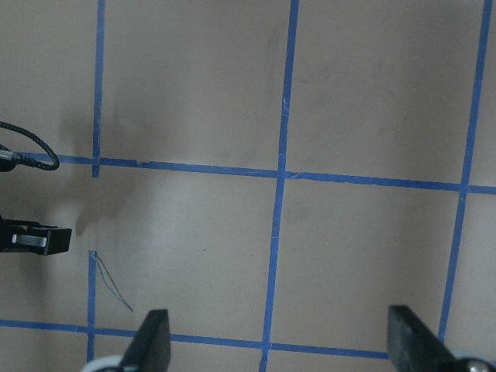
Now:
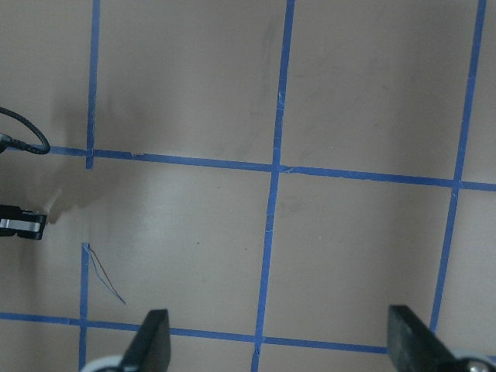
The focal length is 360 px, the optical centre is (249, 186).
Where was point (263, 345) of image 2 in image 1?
[270, 351]
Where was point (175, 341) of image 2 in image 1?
[183, 347]
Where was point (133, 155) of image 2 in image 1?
[139, 163]
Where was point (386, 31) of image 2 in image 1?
[390, 35]
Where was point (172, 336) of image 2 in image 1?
[180, 343]
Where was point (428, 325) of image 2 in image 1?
[434, 329]
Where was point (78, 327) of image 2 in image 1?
[86, 334]
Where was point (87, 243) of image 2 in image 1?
[94, 251]
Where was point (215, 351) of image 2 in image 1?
[223, 358]
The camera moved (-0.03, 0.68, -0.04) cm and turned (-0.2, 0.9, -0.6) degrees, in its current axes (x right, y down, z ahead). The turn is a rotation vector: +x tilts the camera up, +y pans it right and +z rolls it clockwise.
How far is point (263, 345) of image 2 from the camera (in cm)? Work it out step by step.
In image 1: (270, 351)
Lens distortion: small
Without the rotation = (270, 351) rotated by (0.2, -0.9, 0.6) degrees = (263, 350)
Disparity in y = 350 − 345 = 5 px, too small to triangulate
Depth by eye ≈ 50.6 cm
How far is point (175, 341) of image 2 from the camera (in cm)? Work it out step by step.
In image 1: (183, 347)
Lens distortion: small
Without the rotation = (183, 347) rotated by (0.2, -0.9, 0.6) degrees = (176, 345)
Disparity in y = 345 − 341 = 4 px, too small to triangulate
Depth by eye ≈ 50.7 cm
